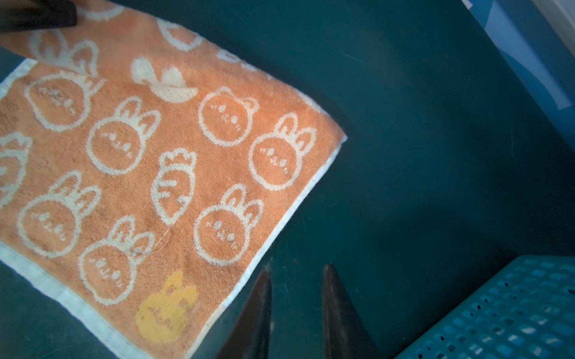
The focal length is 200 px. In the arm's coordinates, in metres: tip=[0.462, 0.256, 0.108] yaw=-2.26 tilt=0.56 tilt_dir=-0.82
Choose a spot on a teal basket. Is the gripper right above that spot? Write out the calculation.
Teal basket: at (514, 319)
Going straight down, the gripper lands at: (277, 238)
Offset right in the image ≈ 0.173 m
Offset up in the image ≈ -0.049 m
Image right, in the arm's axes = (cos(yaw), sin(yaw)) = (cos(-2.26), sin(-2.26)) = (-0.636, -0.772)
Image up, in the arm's axes = (-sin(yaw), cos(yaw)) = (0.772, -0.636)
Move = offset right · image right + offset up · image up = 0.173 · (-0.636, -0.772) + (-0.049) · (0.772, -0.636) = (-0.148, -0.102) m
New position = tip + move = (0.462, 0.256) + (-0.148, -0.102) = (0.314, 0.154) m
Length of the move = √((-0.148)² + (-0.102)²) = 0.180 m
Lined up (within 0.02 m)? 0.180 ≥ 0.02, so no
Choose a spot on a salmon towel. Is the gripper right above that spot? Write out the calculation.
Salmon towel: at (166, 155)
Going straight down, the gripper lands at: (277, 238)
Offset right in the image ≈ -0.095 m
Offset up in the image ≈ 0.068 m
Image right, in the arm's axes = (cos(yaw), sin(yaw)) = (cos(-2.26), sin(-2.26)) = (-0.636, -0.772)
Image up, in the arm's axes = (-sin(yaw), cos(yaw)) = (0.772, -0.636)
Move = offset right · image right + offset up · image up = -0.095 · (-0.636, -0.772) + 0.068 · (0.772, -0.636) = (0.113, 0.030) m
New position = tip + move = (0.462, 0.256) + (0.113, 0.030) = (0.575, 0.286) m
Length of the move = √(0.113² + 0.030²) = 0.117 m
Lined up (within 0.02 m)? 0.117 ≥ 0.02, so no
